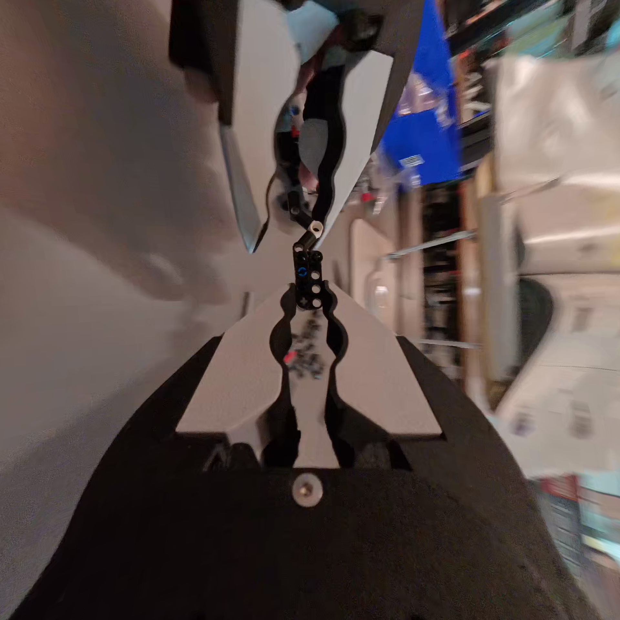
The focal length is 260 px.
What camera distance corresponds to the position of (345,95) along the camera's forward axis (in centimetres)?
12.3

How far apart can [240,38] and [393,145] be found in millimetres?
473

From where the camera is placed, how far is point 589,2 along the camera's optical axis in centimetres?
140.3

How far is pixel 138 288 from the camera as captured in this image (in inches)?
6.08

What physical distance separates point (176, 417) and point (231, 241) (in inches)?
6.65

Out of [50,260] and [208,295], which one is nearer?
[50,260]

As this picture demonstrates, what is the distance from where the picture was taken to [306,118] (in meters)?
0.159

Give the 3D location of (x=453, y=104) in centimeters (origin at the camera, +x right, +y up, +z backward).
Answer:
(33.4, 47.7, -60.4)

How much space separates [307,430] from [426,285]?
3.900 meters

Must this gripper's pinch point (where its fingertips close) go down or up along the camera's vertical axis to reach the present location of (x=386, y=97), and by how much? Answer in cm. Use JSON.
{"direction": "up", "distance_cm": 9.3}

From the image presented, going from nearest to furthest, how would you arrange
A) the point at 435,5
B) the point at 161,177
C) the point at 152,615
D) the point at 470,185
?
the point at 152,615
the point at 161,177
the point at 435,5
the point at 470,185

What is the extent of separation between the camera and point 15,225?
4.59 inches

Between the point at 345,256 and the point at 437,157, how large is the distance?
34.5 centimetres

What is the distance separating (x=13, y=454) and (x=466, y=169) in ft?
2.939

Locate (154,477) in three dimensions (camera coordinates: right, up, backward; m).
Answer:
(-0.033, -0.035, -0.054)

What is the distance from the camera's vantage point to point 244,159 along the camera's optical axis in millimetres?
119

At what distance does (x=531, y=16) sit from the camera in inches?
144.98

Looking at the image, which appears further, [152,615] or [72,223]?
[72,223]

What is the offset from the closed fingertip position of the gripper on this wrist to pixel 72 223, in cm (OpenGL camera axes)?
(-12.2, 2.9, 2.0)

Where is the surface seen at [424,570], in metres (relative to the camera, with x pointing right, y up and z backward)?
(0.018, -0.040, -0.040)

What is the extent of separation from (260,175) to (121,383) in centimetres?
13.5

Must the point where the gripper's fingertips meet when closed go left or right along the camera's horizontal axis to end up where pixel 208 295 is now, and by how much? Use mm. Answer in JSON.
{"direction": "left", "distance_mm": 75}

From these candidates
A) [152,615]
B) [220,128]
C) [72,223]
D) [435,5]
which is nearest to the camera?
[152,615]

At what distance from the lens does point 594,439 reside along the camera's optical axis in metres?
0.321

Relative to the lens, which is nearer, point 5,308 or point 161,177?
point 5,308

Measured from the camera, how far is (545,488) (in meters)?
0.428

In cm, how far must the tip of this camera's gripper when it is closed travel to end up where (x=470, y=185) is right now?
189.1
